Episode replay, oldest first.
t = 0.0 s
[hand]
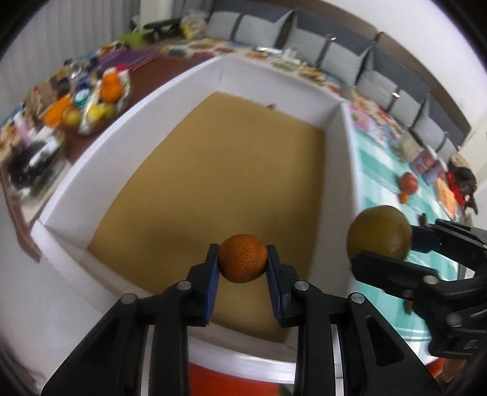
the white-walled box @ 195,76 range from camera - 28.0 centimeters.
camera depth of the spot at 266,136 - 34.7 centimeters.
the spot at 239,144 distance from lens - 32.3 centimeters.
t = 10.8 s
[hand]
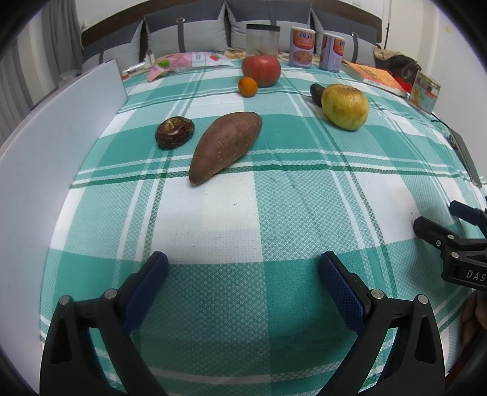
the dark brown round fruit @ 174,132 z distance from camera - 17.1 centimeters.
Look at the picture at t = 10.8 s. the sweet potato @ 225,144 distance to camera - 14.0 centimeters.
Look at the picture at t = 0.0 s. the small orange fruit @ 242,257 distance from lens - 10.3 centimeters.
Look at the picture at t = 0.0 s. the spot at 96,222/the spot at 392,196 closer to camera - The spot at 96,222.
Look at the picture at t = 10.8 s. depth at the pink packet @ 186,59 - 34.8 centimeters.
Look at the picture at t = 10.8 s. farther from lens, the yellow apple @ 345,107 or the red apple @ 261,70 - The red apple.
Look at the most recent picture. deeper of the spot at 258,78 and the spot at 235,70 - The spot at 235,70.
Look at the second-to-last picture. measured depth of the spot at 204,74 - 30.3 centimeters.
